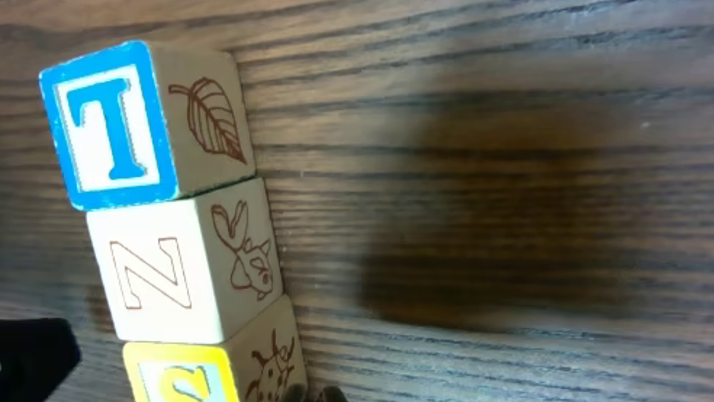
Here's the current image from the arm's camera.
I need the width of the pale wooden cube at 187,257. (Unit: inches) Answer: 1.6
